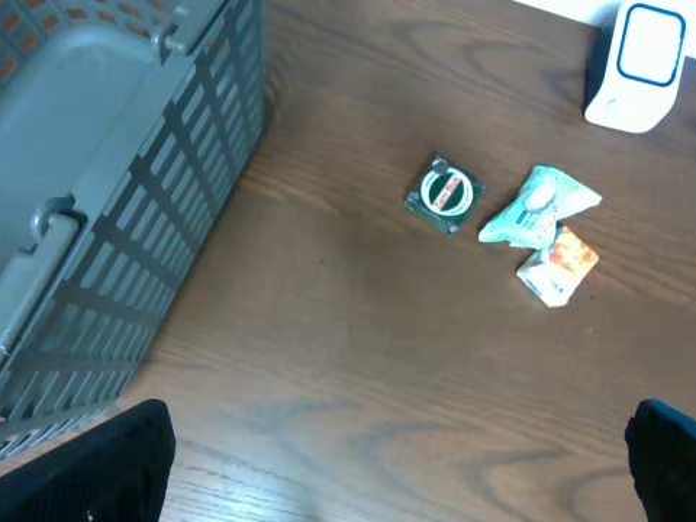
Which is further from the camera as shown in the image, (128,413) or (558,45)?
(558,45)

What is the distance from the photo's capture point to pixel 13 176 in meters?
0.476

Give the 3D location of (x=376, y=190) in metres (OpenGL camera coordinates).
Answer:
(0.032, 0.076, -0.510)

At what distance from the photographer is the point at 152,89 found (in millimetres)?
231

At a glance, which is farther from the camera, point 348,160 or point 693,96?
point 693,96

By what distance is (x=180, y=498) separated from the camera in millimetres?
428

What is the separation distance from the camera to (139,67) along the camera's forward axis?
511 millimetres

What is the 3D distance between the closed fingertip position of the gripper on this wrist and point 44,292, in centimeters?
16.9

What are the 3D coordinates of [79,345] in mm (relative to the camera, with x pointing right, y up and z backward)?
(-153, -49, -286)

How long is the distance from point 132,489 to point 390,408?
386mm

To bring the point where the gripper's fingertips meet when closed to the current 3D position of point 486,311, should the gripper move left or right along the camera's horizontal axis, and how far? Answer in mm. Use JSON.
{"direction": "right", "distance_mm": 137}

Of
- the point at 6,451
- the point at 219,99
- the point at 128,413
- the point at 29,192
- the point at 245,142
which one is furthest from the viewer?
the point at 29,192

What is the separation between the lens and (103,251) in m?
0.258

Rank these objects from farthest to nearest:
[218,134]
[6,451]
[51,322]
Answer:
[218,134]
[6,451]
[51,322]

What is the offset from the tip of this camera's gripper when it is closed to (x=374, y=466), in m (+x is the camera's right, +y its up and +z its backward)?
(0.017, -0.159, -0.346)

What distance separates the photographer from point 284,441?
443mm

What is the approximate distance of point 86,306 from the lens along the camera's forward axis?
268 millimetres

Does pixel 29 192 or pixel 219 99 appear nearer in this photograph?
pixel 219 99

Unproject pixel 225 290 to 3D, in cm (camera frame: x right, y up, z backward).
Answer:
(-11.8, -2.9, -47.7)

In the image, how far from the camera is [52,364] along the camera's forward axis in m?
0.263

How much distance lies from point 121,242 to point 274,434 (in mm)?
248

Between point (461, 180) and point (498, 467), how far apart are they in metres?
0.291

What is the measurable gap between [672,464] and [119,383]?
1.388ft

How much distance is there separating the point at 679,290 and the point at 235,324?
0.484 meters

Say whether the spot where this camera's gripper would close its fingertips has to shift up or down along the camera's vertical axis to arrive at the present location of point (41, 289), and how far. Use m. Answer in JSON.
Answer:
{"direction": "up", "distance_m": 0.023}

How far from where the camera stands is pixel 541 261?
466 millimetres
